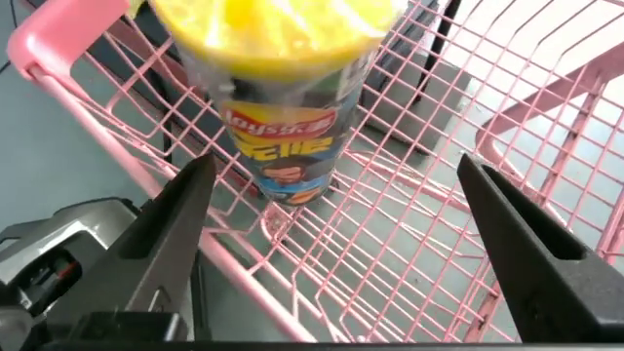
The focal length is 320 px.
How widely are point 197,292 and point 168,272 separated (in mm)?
620

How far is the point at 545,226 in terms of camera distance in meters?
0.084

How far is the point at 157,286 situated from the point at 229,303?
0.815 metres

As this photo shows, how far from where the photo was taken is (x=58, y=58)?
0.614 feet

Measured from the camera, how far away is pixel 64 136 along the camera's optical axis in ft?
3.234

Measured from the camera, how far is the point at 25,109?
103.1cm

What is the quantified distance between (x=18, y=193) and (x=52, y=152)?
149mm

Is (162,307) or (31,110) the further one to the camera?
(31,110)

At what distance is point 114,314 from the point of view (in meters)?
0.060

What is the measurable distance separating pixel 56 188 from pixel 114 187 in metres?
0.186

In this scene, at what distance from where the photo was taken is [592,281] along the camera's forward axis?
0.068 metres

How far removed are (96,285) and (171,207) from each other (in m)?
0.029

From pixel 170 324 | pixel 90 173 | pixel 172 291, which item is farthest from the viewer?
pixel 90 173

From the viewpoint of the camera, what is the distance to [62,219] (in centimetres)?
67.4

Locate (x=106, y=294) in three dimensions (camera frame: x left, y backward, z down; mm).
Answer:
(41, -65, 24)

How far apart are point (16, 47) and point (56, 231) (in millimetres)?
642

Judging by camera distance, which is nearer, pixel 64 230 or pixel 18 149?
pixel 64 230

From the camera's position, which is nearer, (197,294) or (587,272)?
(587,272)

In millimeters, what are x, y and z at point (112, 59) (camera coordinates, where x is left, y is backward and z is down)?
(554, -903, -326)

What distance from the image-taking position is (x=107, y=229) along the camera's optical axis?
2.199 feet

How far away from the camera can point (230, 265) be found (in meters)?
0.126

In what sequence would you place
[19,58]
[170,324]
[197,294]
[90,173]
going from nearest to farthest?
1. [170,324]
2. [19,58]
3. [197,294]
4. [90,173]

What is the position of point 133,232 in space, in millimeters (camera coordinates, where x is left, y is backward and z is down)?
(45, -82, 15)
